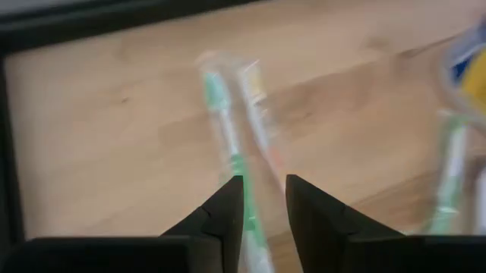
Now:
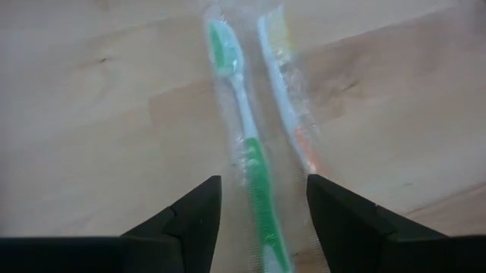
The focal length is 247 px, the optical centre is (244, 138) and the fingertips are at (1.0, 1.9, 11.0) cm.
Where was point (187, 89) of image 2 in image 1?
[188, 120]
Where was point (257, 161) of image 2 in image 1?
[240, 171]
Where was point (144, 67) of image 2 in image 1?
[155, 105]
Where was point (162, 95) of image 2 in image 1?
[170, 125]
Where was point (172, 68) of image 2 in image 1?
[177, 106]
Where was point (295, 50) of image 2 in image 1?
[265, 91]
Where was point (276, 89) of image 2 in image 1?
[253, 119]
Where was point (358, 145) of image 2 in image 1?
[313, 157]
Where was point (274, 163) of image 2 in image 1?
[252, 171]
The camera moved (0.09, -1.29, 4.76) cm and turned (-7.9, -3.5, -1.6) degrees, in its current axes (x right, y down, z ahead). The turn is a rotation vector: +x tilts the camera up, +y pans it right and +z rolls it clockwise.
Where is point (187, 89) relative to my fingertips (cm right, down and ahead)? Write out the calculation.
Match in image 1: (188, 120)
Lens distortion: small
With the camera's turn undone = (188, 120) rotated by (7.9, 3.5, 1.6) degrees = (204, 84)
Parallax in x = 204 - 187 = 17 px
Pixels from centre = 204 - 244 = -40 px
Depth = (focal length * move right - pixels from centre * move ahead) / parallax = (247 * 0.09 - (-40) * 4.76) / 17 = (22.23 - (-190.4)) / 17 = 212.63 / 17 = 12.5 cm
Right of the camera = (x - centre x) * depth / focal length = (187 - 244) * 12.5 / 247 = -2.9 cm
Down from the camera = (y - centre y) * depth / focal length = (89 - 138) * 12.5 / 247 = -2.5 cm
From the fingertips = (right, down, depth) - fingertips = (-2.9, -2.5, 12.5) - (1.0, 1.9, 11.0) = (-3.9, -4.4, 1.5) cm
Between the fingers? no
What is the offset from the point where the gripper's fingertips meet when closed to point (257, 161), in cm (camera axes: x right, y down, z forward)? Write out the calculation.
Match in image 1: (240, 171)
Lens distortion: small
With the camera's turn undone = (240, 171) rotated by (7.9, 3.5, 1.6) degrees = (255, 137)
Parallax in y = 137 - 161 = -24 px
Pixels from centre = 137 - 138 = -1 px
Depth = (focal length * move down - pixels from centre * move ahead) / parallax = (247 * (-1.29) - (-1) * 4.76) / (-24) = (-318.63 - (-4.76)) / (-24) = -313.87 / (-24) = 13.1 cm
Right of the camera = (x - centre x) * depth / focal length = (257 - 244) * 13.1 / 247 = 0.7 cm
Down from the camera = (y - centre y) * depth / focal length = (161 - 138) * 13.1 / 247 = 1.2 cm
From the fingertips = (right, down, depth) - fingertips = (0.7, 1.2, 13.1) - (1.0, 1.9, 11.0) = (-0.3, -0.7, 2.1) cm
Between the fingers? no
